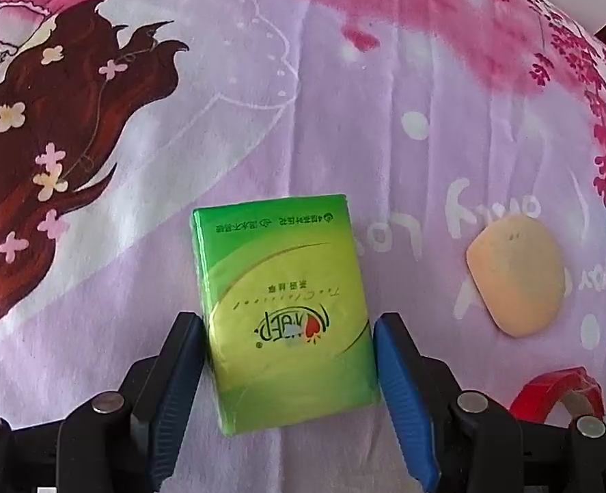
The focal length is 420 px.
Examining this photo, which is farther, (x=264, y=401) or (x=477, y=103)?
(x=477, y=103)

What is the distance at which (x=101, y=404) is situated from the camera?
7.7cm

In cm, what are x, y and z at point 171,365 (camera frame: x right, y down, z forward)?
(-3.1, 2.9, 9.4)

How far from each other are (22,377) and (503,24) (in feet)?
0.981

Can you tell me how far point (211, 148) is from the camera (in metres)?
0.142

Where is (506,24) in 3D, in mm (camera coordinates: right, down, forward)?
(131, -137, 215)

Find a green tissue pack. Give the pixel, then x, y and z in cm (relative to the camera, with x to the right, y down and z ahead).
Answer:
(287,313), at (-0.4, 1.8, 11.3)

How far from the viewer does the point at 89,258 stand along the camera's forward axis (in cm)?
12.2

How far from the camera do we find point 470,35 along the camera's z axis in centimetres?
19.9

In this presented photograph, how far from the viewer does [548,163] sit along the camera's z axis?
19.2 cm

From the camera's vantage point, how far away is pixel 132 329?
120 millimetres

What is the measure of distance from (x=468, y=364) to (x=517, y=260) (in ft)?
0.146

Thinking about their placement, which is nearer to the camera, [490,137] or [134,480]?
[134,480]

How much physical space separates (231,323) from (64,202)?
0.071 meters

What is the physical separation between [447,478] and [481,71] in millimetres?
196

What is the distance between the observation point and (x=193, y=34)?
0.152m

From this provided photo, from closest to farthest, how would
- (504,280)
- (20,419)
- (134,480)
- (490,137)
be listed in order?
(134,480) < (20,419) < (504,280) < (490,137)

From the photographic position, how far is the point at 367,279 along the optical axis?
5.77 inches
